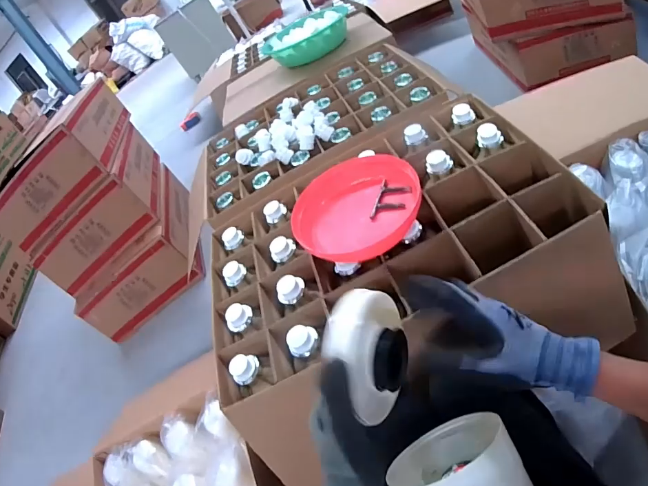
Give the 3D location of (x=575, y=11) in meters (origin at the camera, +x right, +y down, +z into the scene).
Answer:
(0.860, -0.857, 1.140)

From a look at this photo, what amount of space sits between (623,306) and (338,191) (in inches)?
21.37

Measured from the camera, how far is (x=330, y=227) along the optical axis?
2.470ft

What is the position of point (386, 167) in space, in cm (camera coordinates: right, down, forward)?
(11.6, -14.4, 78.9)

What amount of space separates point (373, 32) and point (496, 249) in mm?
1100

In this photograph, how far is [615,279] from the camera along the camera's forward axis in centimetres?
54.3

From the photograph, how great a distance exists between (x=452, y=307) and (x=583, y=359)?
0.120m

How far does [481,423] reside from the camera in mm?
416

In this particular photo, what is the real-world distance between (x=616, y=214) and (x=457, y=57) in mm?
1688

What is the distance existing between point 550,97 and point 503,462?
1.158 m

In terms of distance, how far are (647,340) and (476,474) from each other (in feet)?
1.598

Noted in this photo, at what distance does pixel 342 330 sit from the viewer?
33.2 cm

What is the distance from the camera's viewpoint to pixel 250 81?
1.660 m

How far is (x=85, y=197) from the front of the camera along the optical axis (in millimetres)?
1432

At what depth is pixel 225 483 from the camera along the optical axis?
714 millimetres

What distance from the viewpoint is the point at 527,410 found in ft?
1.336

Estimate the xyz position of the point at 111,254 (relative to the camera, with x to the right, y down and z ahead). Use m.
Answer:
(-0.861, 0.030, 1.558)

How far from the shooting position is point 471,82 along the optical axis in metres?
2.037
